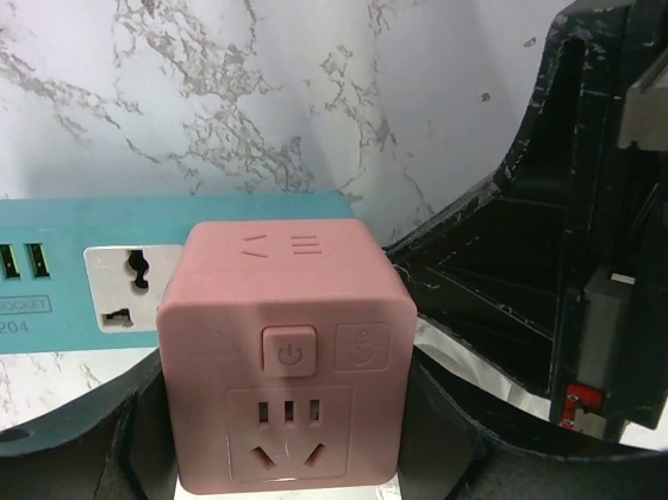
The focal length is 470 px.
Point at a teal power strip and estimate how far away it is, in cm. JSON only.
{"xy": [26, 286], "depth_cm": 15.5}
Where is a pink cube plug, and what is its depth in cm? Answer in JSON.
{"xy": [286, 345], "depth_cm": 10.3}
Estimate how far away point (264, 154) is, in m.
0.19
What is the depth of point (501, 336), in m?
0.15
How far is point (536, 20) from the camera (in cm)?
16.4
